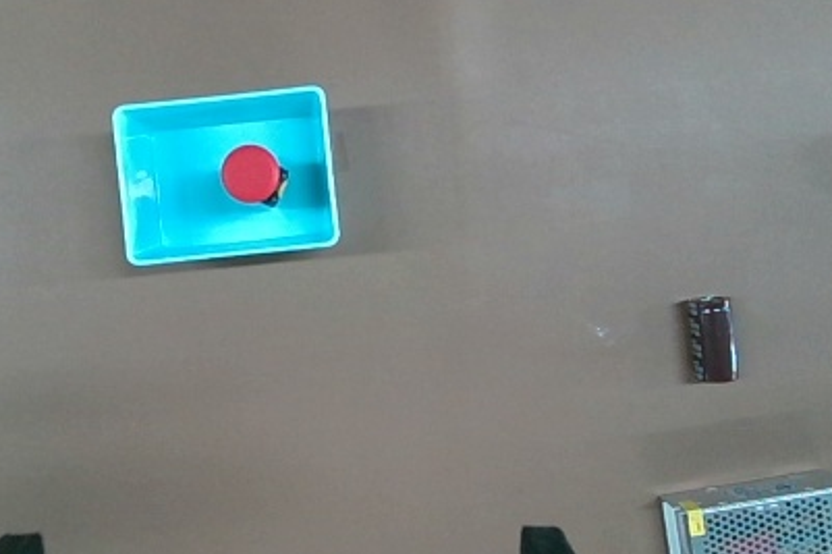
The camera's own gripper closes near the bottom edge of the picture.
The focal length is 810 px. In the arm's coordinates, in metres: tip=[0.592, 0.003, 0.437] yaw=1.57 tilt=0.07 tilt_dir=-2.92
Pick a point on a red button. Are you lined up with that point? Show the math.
Red button: pixel (252, 173)
Spot straight below the gripper: (336, 317)
Gap right in the picture: about -0.051 m
Gap up in the picture: about 0.104 m
Picture right, in the arm's axes = (cos(yaw), sin(yaw)) = (cos(1.57), sin(1.57)) = (0.001, 1.000)
Picture up, in the arm's axes = (-sin(yaw), cos(yaw)) = (-1.000, 0.001)
Move = gap right * picture right + gap up * picture up = -0.051 * (0.001, 1.000) + 0.104 * (-1.000, 0.001) = (-0.104, -0.051) m
New position = tip + move = (0.592, 0.003) + (-0.104, -0.051) = (0.488, -0.048) m
Distance to move = sqrt((-0.104)^2 + (-0.051)^2) = 0.116 m
Lined up (within 0.02 m)? 0.116 >= 0.02, so no
